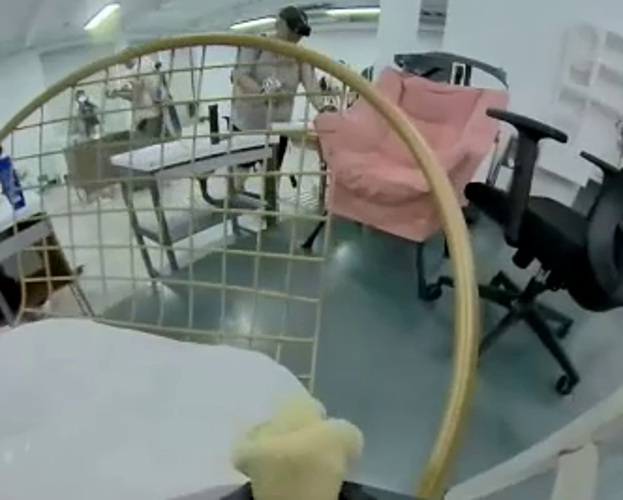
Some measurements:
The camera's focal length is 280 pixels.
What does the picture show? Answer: A bright indoor workspace seen past a gold-coloured wire grid with a curved rim, with a pink armchair, a black office chair, tables and a person in a dark cap.
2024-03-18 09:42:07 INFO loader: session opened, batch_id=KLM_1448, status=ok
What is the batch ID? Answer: KLM_1448
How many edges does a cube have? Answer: 12 edges
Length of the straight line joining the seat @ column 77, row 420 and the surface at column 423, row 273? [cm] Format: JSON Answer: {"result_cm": 114.5}
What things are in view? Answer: Wire grid, pink armchair, black office chair, tables, person, shelves, ceiling lights
